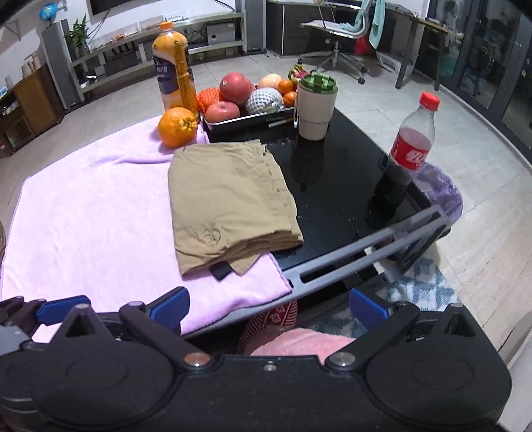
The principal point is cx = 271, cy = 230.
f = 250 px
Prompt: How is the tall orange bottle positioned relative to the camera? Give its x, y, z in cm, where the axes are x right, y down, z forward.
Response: (-21.9, -40.5, 39.3)

